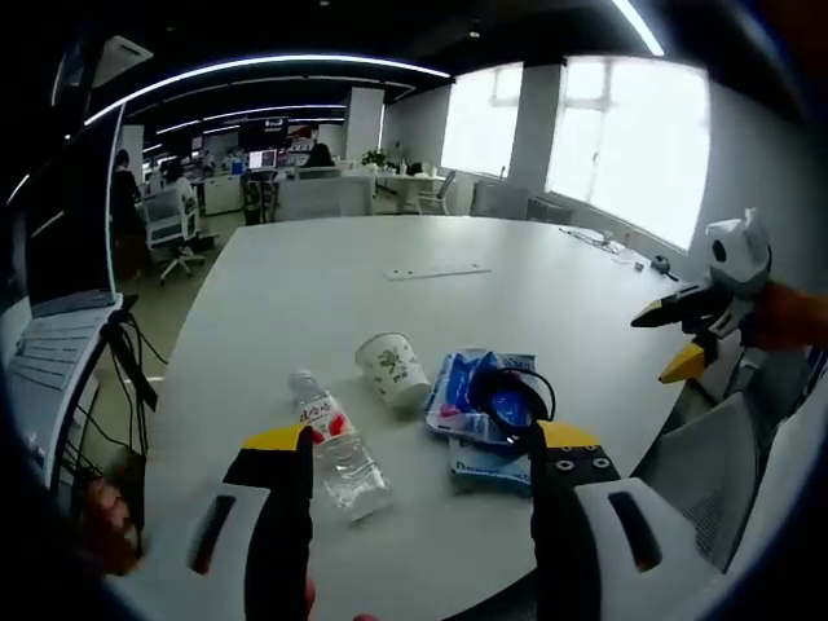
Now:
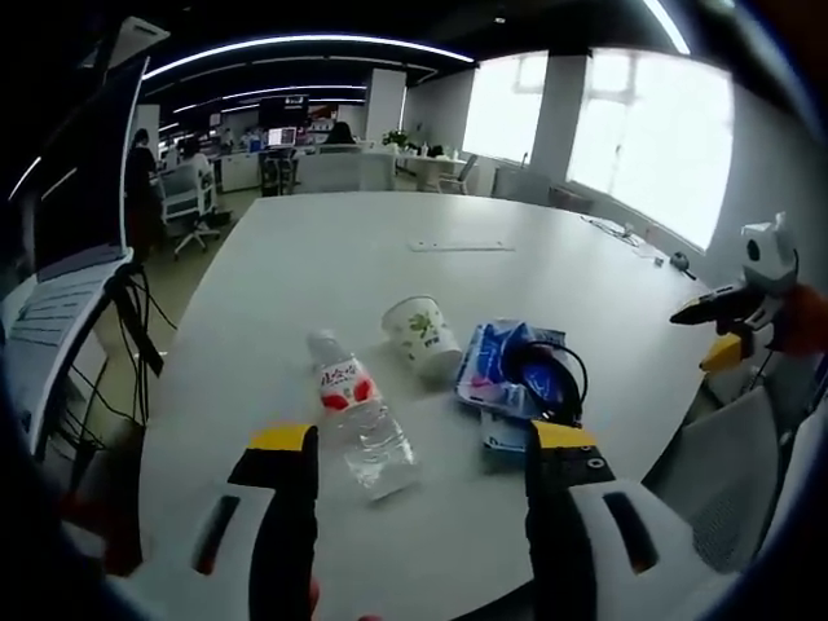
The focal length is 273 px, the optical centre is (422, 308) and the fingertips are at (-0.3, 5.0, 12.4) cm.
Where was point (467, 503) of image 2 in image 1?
[439, 522]
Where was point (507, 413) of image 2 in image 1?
[474, 439]
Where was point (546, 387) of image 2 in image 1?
[514, 412]
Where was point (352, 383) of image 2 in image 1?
[328, 419]
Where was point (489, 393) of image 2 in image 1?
[456, 422]
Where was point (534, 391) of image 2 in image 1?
[501, 417]
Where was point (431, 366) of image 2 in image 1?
[401, 399]
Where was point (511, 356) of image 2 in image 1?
[479, 384]
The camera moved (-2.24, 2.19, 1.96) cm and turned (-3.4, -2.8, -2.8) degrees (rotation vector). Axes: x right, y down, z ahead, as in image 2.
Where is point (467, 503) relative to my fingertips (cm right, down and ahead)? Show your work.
Match in image 1: (439, 522)
Lens distortion: too large to triangulate
Depth by eye ≈ 18.2 cm
Right of the camera ≈ 3.8 cm
Down from the camera ≈ 16.3 cm
From the fingertips = (right, down, depth) − fingertips = (3.8, 16.3, 18.2) − (-0.3, 5.0, 12.4) = (4.1, 11.3, 5.8) cm
Between the fingers? no
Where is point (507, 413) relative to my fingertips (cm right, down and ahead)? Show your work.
Match in image 1: (474, 439)
Lens distortion: too large to triangulate
Depth by eye ≈ 24.5 cm
Right of the camera ≈ 8.4 cm
Down from the camera ≈ 10.3 cm
From the fingertips = (right, down, depth) − fingertips = (8.4, 10.3, 24.5) − (-0.3, 5.0, 12.4) = (8.7, 5.3, 12.1) cm
Between the fingers? no
